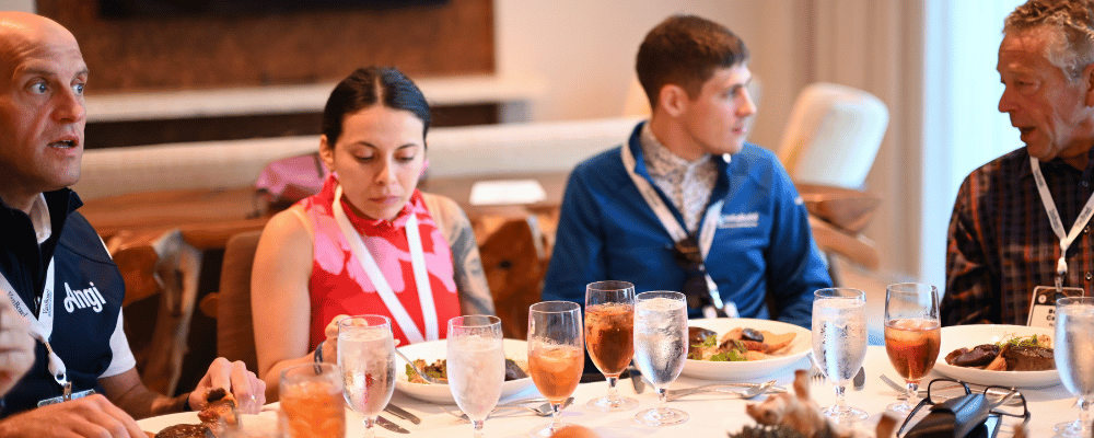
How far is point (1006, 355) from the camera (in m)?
1.511
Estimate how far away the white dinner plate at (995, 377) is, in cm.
161.8
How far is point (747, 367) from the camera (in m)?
1.568
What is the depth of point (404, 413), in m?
1.472
